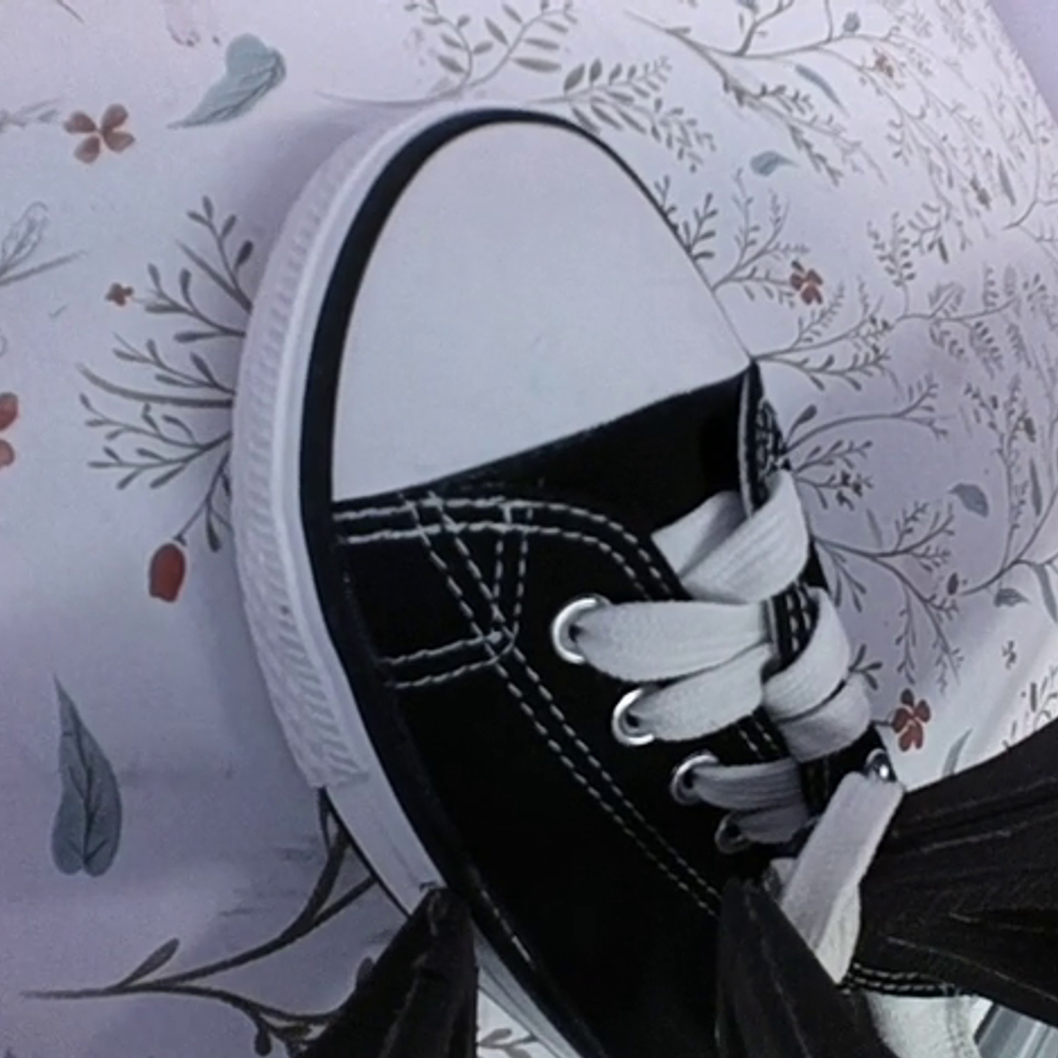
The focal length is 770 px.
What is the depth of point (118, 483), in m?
0.10
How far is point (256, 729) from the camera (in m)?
0.10
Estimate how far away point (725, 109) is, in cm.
19.4
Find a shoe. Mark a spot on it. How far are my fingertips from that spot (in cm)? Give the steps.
Where the fingertips would meet: at (597, 920), depth: about 9.4 cm
Shoe: at (549, 637), depth: about 9.5 cm
Ahead = object depth - fingertip depth = 9.5 - 9.4 = 0.1 cm
Right of the fingertips: about -0.6 cm
Down from the fingertips: about -3.9 cm
Straight-line distance = sqrt(ahead^2 + right^2 + down^2) = sqrt(0.1^2 + (-0.6)^2 + (-3.9)^2) = 3.9 cm
